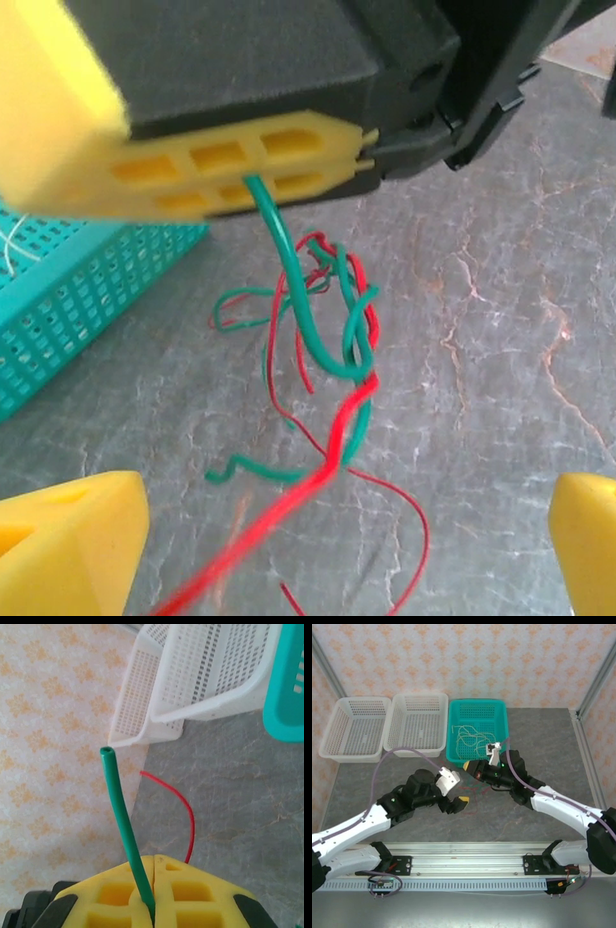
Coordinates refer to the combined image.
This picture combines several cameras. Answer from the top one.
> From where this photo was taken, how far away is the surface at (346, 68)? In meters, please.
approx. 0.064 m
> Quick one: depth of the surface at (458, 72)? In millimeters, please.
approx. 82 mm
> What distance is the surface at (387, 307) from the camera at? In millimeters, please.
approx. 341 mm
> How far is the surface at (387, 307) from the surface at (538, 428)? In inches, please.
approx. 4.8 in
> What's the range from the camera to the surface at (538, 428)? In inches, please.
approx. 11.4 in
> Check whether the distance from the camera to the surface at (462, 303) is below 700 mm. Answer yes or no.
yes
